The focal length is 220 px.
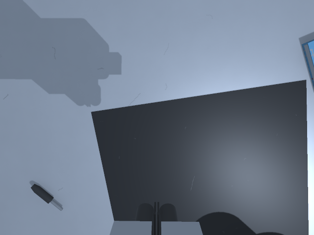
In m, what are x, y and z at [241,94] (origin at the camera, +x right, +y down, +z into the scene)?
(0.097, -0.027, 0.256)

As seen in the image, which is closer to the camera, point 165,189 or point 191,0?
point 191,0

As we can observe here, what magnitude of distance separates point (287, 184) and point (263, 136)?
7.3cm

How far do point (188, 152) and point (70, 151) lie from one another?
143 mm

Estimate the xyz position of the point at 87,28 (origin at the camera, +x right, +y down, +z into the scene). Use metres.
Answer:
(-0.075, -0.096, 0.240)

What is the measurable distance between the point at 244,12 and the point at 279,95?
101 millimetres

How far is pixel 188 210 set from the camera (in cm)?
28.5

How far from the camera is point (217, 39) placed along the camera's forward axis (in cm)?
24.4

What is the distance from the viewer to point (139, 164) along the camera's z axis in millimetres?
272

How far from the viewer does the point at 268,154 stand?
271mm

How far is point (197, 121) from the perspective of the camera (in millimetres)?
262

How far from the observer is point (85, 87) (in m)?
0.253

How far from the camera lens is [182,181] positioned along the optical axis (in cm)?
27.7

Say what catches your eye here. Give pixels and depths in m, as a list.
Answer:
- plug [45, 196]: 0.271 m

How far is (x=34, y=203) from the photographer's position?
281mm

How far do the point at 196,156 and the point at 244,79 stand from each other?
0.106m

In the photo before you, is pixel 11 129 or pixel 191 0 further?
pixel 11 129
